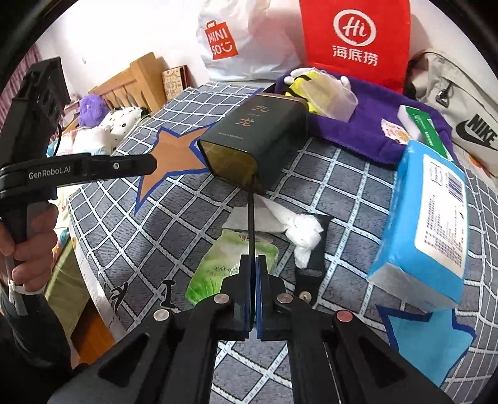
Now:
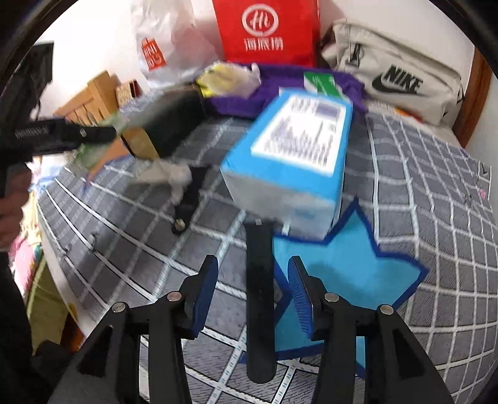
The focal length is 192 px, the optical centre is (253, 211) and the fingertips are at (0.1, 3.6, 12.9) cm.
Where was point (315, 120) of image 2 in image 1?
[450, 201]
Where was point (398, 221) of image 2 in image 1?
[471, 296]
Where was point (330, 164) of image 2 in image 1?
[462, 264]
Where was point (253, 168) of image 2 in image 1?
[418, 270]
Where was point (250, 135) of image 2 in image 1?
[406, 219]
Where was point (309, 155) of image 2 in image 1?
[453, 254]
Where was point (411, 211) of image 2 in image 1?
[480, 287]
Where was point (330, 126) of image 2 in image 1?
[460, 212]
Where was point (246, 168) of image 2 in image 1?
[411, 266]
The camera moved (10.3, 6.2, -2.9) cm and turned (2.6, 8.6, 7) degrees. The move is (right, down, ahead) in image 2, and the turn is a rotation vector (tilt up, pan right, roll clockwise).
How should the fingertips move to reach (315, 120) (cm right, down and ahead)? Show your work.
Match in image 1: (450, 201)
Lens distortion: too large to triangulate
Depth by eye ≈ 15.8 cm
Right of the camera ≈ 5.8 cm
Down from the camera ≈ -8.6 cm
Offset = (right, down, depth) − fingertips = (5.8, -8.6, 15.8) − (0.1, 3.6, 12.9) = (5.7, -12.2, 2.9) cm
Is that point where the fingertips would close? no
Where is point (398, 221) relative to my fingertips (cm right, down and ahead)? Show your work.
Match in image 1: (471, 296)
Lens distortion: too large to triangulate
Depth by eye ≈ 14.7 cm
Right of the camera ≈ 14.1 cm
Down from the camera ≈ 1.0 cm
Offset = (right, down, depth) − fingertips = (14.1, 1.0, 14.7) − (0.1, 3.6, 12.9) = (14.0, -2.6, 1.8) cm
Is that point where the fingertips would close? no
